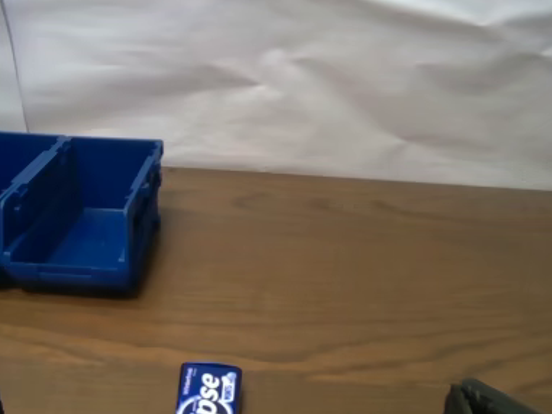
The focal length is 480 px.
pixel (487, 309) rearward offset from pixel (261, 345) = 7.1 centimeters.
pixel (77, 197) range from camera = 47.1 centimeters.
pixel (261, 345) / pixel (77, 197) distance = 25.6 centimeters.
